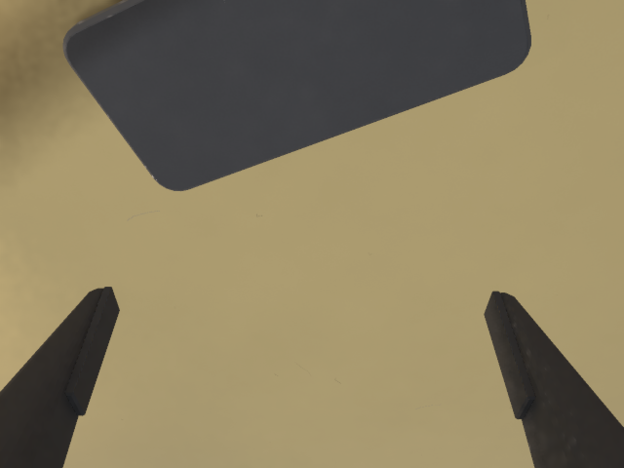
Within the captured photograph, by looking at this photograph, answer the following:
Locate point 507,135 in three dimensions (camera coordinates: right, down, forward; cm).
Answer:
(8.2, -4.1, 22.4)

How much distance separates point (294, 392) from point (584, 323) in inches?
7.03

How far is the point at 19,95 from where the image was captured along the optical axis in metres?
0.215

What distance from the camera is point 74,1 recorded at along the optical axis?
0.628 feet

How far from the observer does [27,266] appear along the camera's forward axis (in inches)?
10.92

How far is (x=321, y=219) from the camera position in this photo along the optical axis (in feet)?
0.836

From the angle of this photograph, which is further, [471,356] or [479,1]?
[471,356]

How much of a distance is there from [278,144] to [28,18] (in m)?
0.102

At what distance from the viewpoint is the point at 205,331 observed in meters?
0.309

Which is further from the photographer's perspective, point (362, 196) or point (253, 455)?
point (253, 455)

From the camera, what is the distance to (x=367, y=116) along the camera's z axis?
0.210m

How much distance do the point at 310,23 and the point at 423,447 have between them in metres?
0.317

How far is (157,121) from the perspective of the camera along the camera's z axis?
213 millimetres

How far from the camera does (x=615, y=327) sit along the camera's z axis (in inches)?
11.90

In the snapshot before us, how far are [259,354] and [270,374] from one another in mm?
21

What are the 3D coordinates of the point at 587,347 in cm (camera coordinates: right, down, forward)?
(16.1, 6.7, 31.4)

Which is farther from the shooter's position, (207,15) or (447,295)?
(447,295)
